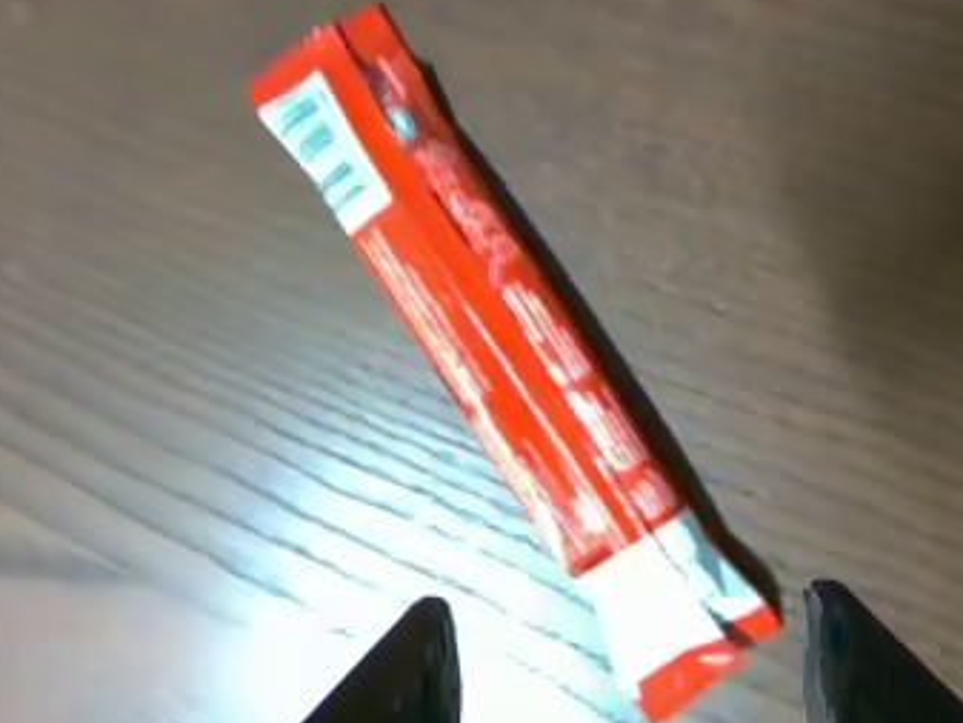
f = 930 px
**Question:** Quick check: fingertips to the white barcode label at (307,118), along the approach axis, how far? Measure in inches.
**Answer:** 4.8 inches

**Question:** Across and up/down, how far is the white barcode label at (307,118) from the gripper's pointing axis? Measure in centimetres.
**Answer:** Left 6.5 centimetres / up 3.1 centimetres

